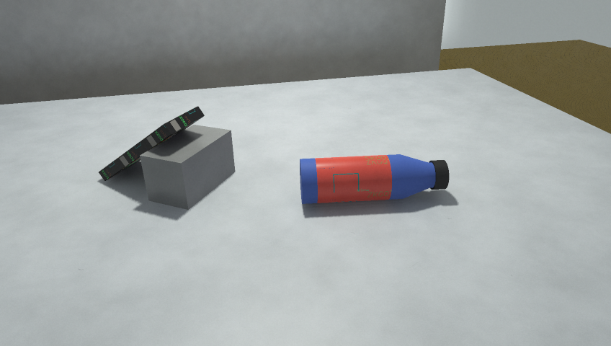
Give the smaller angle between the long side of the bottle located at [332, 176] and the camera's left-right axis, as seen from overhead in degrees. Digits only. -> 4
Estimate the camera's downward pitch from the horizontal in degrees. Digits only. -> 27
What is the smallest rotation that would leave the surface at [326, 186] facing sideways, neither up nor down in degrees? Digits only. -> 13
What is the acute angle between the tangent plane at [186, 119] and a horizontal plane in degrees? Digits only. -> 57
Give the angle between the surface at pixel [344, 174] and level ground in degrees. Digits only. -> 49
